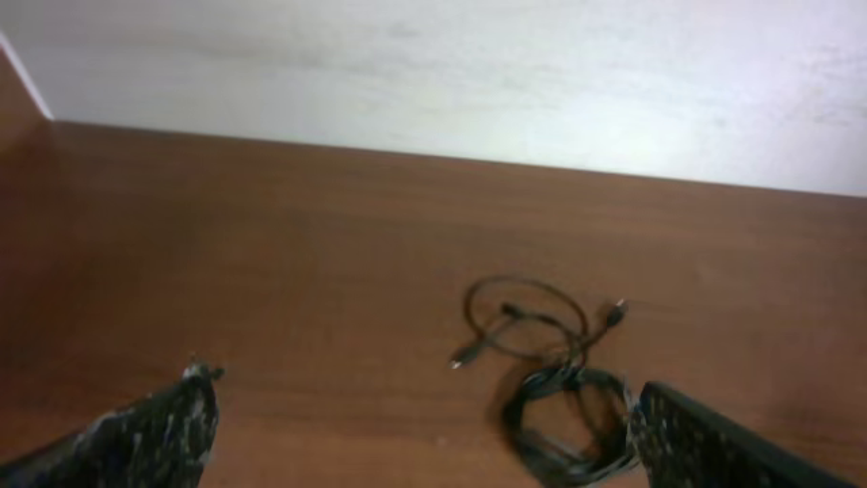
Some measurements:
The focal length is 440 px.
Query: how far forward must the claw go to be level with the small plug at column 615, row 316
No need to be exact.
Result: 0.31 m
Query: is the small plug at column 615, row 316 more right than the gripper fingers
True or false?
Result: true
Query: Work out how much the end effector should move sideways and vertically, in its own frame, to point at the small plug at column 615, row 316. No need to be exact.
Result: right by 0.19 m; down by 0.20 m
